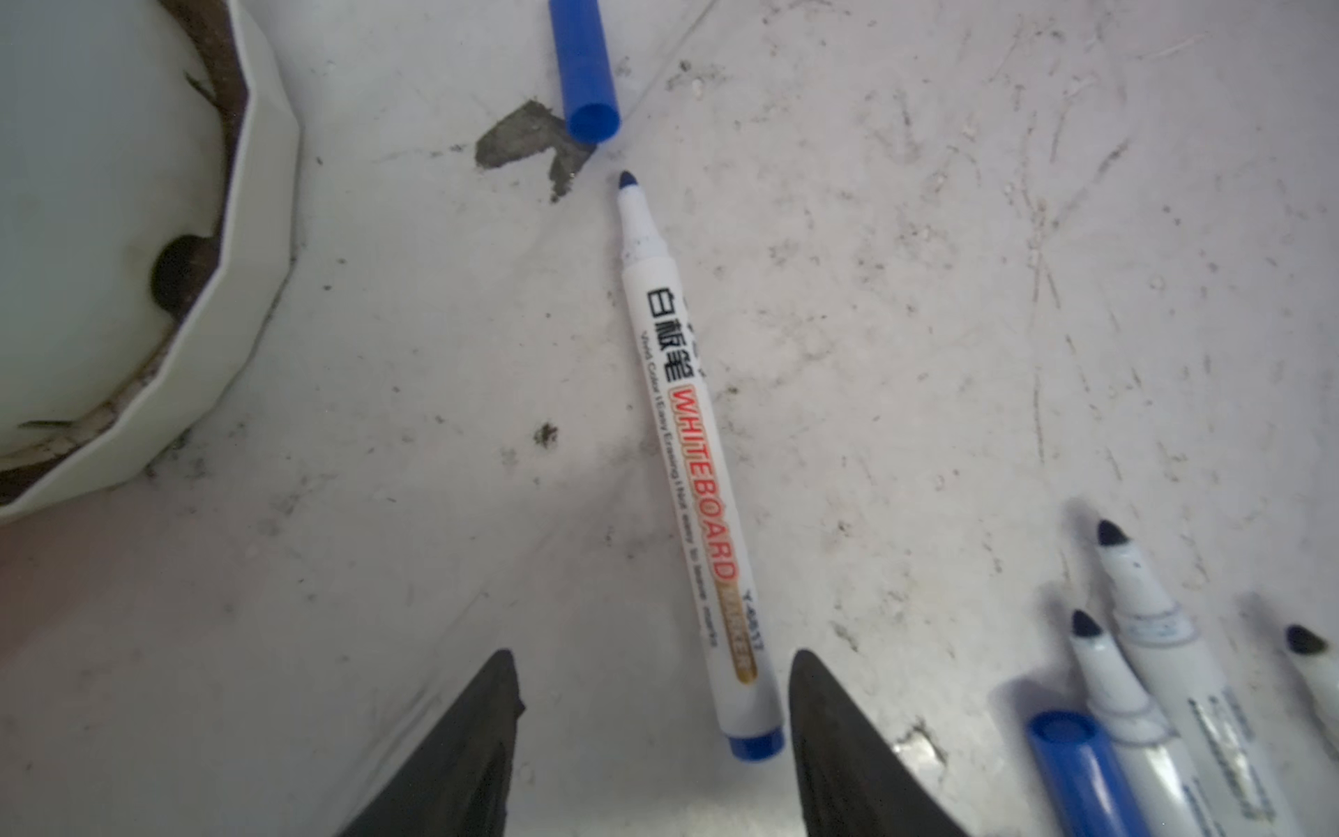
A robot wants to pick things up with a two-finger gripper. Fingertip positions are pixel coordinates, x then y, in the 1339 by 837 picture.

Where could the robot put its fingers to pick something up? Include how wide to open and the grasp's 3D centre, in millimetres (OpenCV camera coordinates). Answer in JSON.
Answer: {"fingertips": [[615, 456], [760, 420]], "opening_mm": 36, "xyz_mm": [7, 6, 113]}

